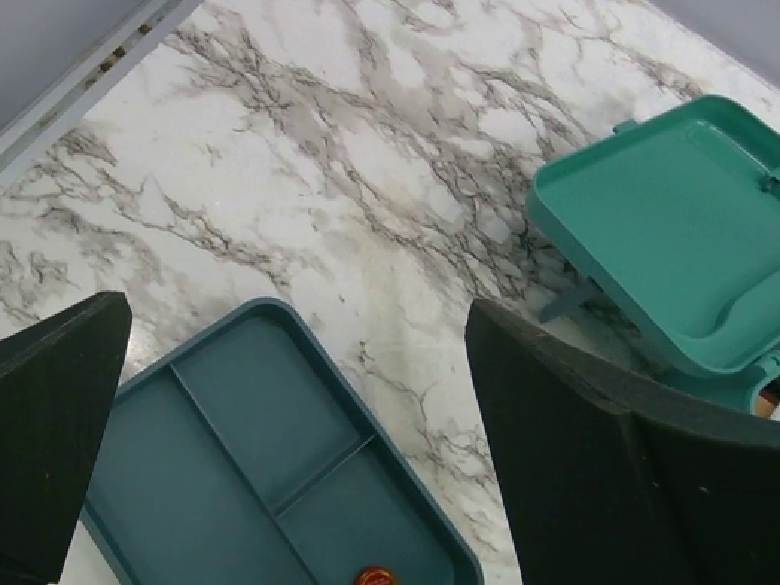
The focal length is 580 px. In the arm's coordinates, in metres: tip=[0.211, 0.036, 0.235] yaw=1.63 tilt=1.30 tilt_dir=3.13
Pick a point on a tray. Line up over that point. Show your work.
Tray: pixel (247, 475)
Spot straight below the gripper: (217, 419)
Error right in the image ≈ 0.020 m
Error up in the image ≈ -0.032 m
Image right, in the arm's axes = (cos(yaw), sin(yaw)) = (cos(1.63), sin(1.63)) = (-0.059, 0.998)
Image up, in the arm's axes = (-sin(yaw), cos(yaw)) = (-0.998, -0.059)
Move = error right × image right + error up × image up = 0.020 × (-0.059, 0.998) + (-0.032) × (-0.998, -0.059) = (0.031, 0.022) m
Goal = tip + move = (0.211, 0.036) + (0.031, 0.022) = (0.242, 0.058) m
Length of the move = √(0.031² + 0.022²) = 0.038 m
Lined up before the move (within 0.02 m)? 0.038 ≥ 0.02, so no
